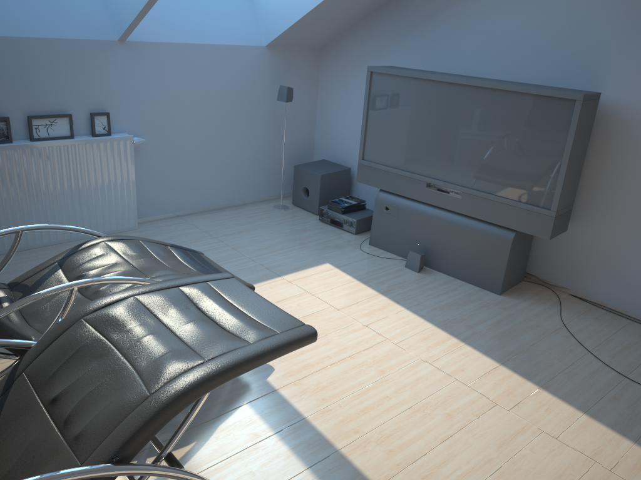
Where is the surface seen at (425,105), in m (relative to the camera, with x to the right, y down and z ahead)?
(0.79, -1.00, 4.13)

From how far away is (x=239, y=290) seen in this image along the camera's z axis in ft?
7.51

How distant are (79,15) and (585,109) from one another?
3.58m

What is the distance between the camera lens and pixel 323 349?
125 inches

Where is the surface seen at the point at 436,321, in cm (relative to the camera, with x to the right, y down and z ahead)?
(75, 53, 357)

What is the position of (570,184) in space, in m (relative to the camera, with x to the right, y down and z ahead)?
(1.65, -0.37, 3.67)

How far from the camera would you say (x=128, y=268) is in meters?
2.80

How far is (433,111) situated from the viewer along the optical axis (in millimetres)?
4102

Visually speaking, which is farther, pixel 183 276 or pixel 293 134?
pixel 293 134

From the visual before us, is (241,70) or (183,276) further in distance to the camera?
(241,70)

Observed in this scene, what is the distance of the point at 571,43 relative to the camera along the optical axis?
147 inches

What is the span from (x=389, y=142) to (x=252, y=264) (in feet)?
4.79

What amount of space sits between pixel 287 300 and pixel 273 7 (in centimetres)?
276

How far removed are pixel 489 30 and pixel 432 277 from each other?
75.1 inches

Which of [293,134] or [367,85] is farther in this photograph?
[293,134]

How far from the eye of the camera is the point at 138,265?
2.83 m

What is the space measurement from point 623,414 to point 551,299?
1288mm

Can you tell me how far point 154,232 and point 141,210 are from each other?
295 millimetres

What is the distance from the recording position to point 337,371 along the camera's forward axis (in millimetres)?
2977

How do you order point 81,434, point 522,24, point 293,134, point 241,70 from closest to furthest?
point 81,434 < point 522,24 < point 241,70 < point 293,134

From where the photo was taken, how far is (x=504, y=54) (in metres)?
4.12

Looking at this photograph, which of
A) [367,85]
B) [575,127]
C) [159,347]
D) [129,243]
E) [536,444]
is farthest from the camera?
[367,85]

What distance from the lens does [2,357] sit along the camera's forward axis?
7.36ft
